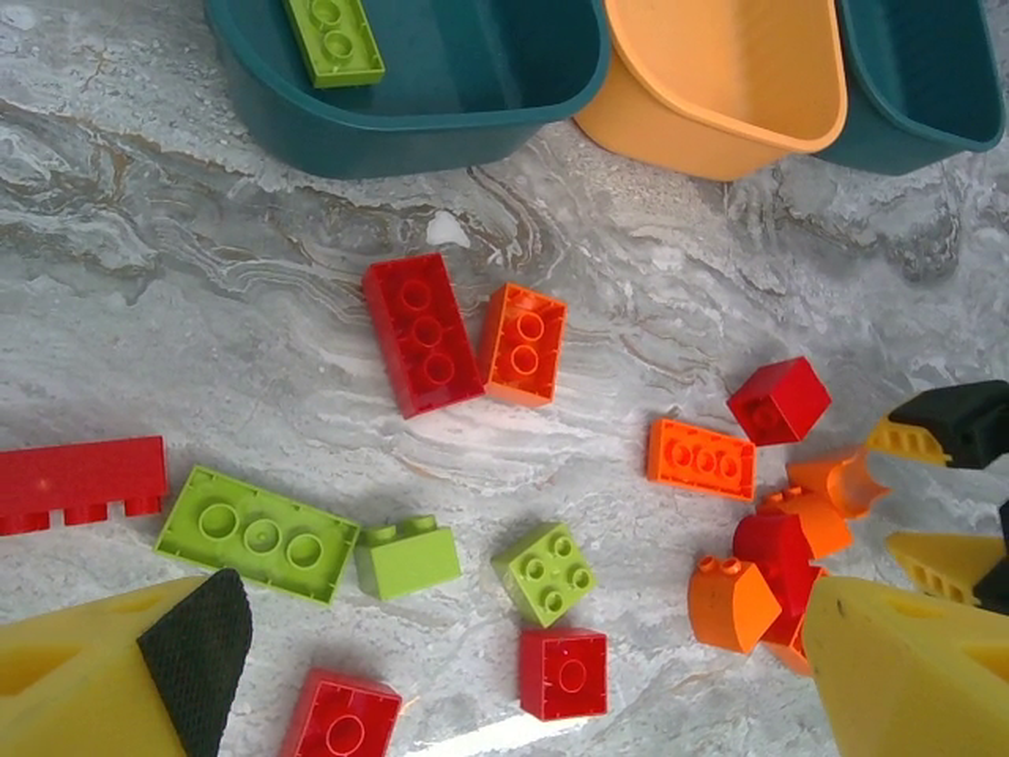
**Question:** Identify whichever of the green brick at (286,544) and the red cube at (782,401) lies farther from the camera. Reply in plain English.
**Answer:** From the camera's viewpoint, the farther of the green brick at (286,544) and the red cube at (782,401) is the red cube.

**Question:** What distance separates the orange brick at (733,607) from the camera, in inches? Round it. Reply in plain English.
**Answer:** The distance between the lens and the orange brick at (733,607) is 11 inches.

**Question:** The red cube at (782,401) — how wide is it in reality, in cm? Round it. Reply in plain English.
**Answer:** The red cube at (782,401) is roughly 5 centimetres across.

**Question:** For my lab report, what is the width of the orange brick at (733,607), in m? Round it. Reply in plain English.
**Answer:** Edge to edge, the orange brick at (733,607) spans 0.04 metres.

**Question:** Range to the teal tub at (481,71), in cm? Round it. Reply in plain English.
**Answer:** The estimated depth of the teal tub at (481,71) from the camera is 31 centimetres.

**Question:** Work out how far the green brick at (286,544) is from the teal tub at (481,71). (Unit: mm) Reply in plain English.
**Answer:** Going straight from the green brick at (286,544) to the teal tub at (481,71) covers 243 millimetres.

